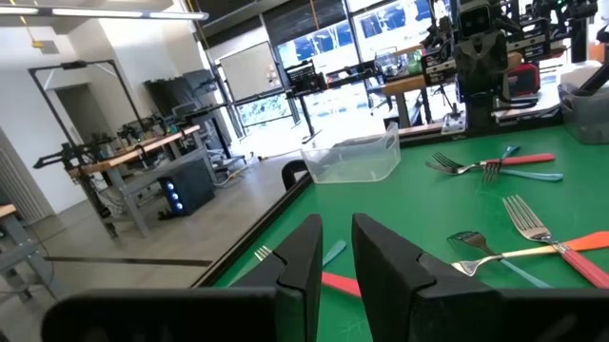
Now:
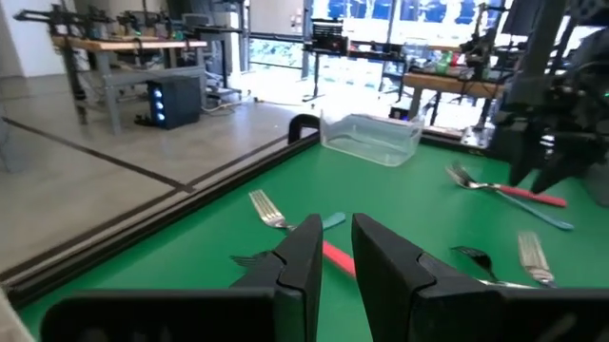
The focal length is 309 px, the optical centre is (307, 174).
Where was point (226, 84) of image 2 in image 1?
[229, 154]
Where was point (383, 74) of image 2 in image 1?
[368, 91]
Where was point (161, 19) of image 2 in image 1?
[154, 121]
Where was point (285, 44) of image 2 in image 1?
[271, 98]
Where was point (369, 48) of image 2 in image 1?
[346, 74]
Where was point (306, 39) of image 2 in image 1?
[286, 88]
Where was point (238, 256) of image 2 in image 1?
hidden
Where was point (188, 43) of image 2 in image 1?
[183, 132]
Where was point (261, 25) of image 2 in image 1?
[242, 91]
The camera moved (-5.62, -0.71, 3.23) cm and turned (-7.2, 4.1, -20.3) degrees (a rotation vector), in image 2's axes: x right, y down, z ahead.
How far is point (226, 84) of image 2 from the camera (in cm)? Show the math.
In image 1: (229, 154)
Lens distortion: small
With the camera's turn undone = (229, 154) rotated by (7.2, -4.1, 20.3) degrees = (223, 83)
Disparity in x = 223 - 226 = -3 px, too small to triangulate
Estimated depth ≈ 446.6 cm
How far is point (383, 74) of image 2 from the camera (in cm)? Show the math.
In image 1: (368, 91)
Lens distortion: small
With the camera's turn undone = (368, 91) rotated by (7.2, -4.1, 20.3) degrees = (380, 74)
Disparity in x = 380 - 383 = -3 px, too small to triangulate
Estimated depth ≈ 376.4 cm
